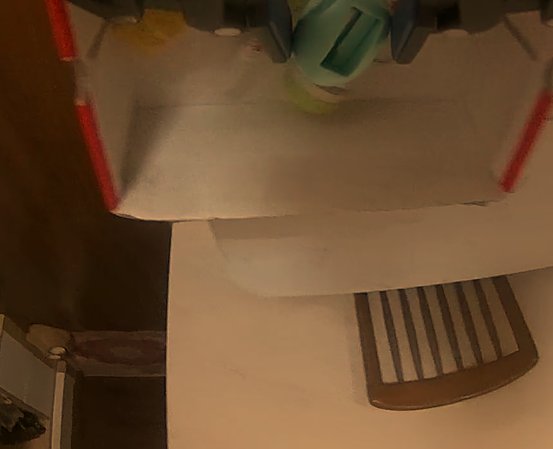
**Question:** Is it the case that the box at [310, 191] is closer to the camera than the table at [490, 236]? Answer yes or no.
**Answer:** yes

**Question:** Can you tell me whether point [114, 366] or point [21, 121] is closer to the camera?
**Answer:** point [21, 121]

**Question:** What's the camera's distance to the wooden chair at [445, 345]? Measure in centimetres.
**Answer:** ~122.0 cm

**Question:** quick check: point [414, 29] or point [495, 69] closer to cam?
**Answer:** point [414, 29]

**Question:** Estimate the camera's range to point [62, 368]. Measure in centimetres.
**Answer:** ~267.9 cm

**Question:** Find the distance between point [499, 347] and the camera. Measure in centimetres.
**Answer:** ~114.4 cm

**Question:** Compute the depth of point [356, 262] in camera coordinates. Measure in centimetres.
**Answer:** ~57.4 cm

